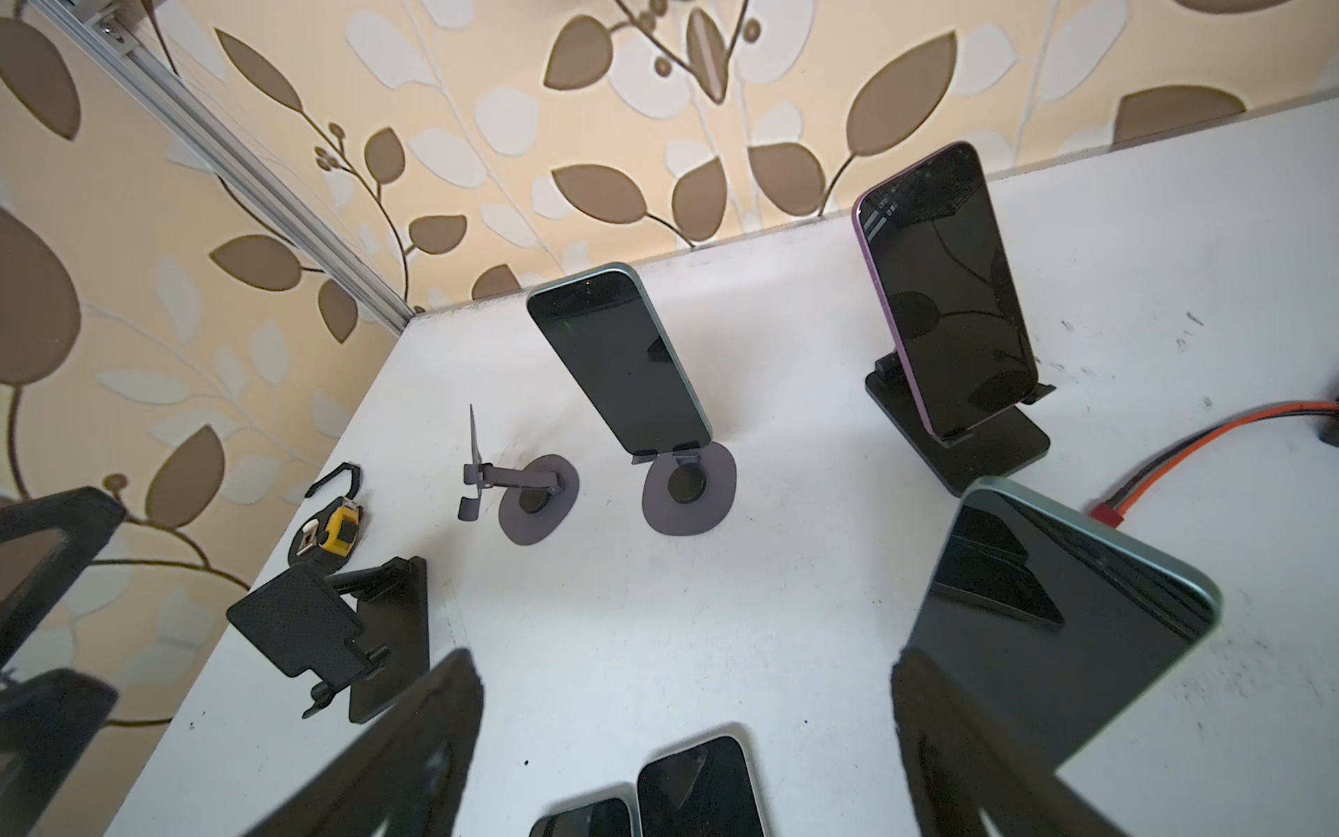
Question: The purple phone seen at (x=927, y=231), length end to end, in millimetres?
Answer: 145 millimetres

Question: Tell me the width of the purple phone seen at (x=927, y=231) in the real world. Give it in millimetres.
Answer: 73 millimetres

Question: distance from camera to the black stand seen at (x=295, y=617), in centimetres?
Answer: 34.1 centimetres

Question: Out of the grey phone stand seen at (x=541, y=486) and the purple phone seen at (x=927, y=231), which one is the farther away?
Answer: The grey phone stand

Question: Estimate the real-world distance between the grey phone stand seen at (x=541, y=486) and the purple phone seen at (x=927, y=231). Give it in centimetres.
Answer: 35.0 centimetres

